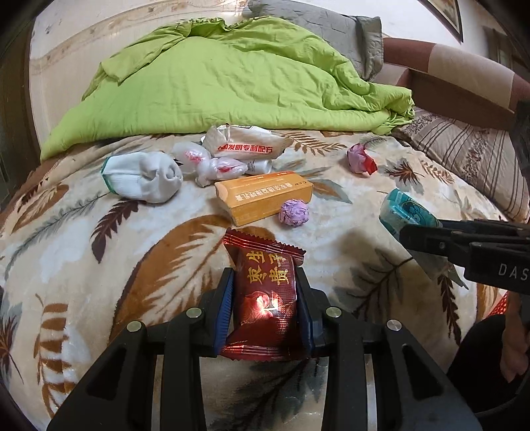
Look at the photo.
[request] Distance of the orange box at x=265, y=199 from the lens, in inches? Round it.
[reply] 8
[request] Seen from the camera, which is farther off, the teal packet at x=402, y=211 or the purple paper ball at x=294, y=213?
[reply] purple paper ball
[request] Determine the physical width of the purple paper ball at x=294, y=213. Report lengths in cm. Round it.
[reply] 3
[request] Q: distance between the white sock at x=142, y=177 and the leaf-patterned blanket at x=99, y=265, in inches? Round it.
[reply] 4
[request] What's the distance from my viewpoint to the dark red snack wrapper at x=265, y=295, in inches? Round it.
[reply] 4
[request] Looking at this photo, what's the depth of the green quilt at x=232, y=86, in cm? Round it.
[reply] 48
